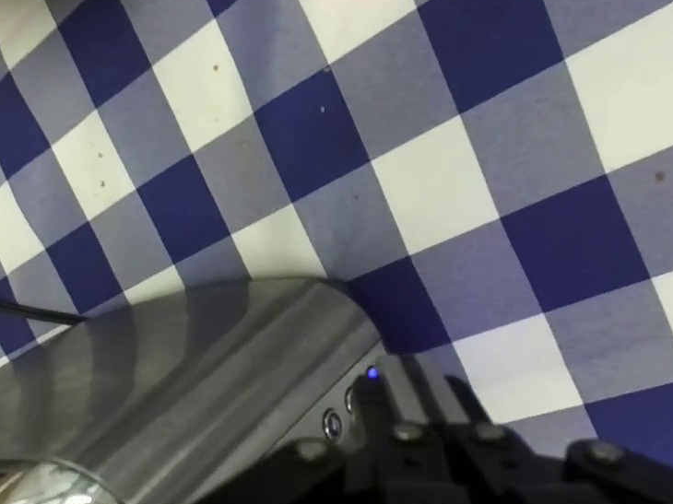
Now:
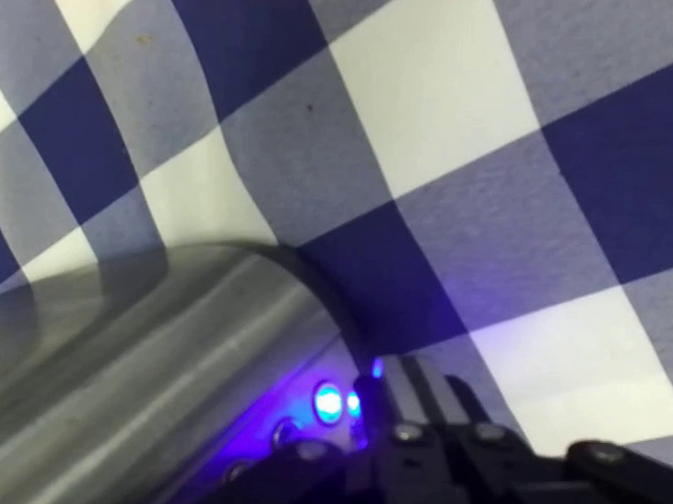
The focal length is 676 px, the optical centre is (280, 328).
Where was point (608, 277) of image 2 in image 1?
[537, 308]
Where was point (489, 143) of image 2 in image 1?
[467, 225]
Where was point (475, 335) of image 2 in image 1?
[455, 344]
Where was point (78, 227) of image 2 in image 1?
[173, 264]
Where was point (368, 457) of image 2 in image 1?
on the gripper
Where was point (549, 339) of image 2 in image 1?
[502, 345]
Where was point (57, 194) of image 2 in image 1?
[159, 242]
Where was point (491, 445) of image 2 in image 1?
on the gripper
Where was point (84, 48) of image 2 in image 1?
[193, 149]
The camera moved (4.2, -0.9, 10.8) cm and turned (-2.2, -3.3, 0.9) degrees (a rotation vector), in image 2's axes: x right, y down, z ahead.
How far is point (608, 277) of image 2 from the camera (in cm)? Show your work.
Same point in image 1: (537, 308)
Lens distortion: small
Corrected for the turn = (537, 308) rotated by (2.2, 3.3, -0.9) degrees = (583, 277)
Shift in x = 583 - 608 = -25 px
Pixels from centre = 583 - 280 = 303 px
Depth = (focal length * move right - pixels from centre * move ahead) / shift = (676 * 4.2 - 303 * 10.8) / (-25) = (2839.2 - 3272.4) / (-25) = -433.2 / (-25) = 17.3 cm
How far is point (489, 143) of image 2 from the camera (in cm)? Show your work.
Same point in image 1: (467, 225)
Lens distortion: small
Corrected for the turn = (467, 225) rotated by (2.2, 3.3, -0.9) degrees = (509, 193)
Shift in y = 193 - 143 = 50 px
Pixels from centre = 193 - 328 = -135 px
Depth = (focal length * move down - pixels from centre * move ahead) / shift = (676 * (-0.9) - (-135) * 10.8) / 50 = (-608.4 - (-1458)) / 50 = 849.6 / 50 = 17.0 cm
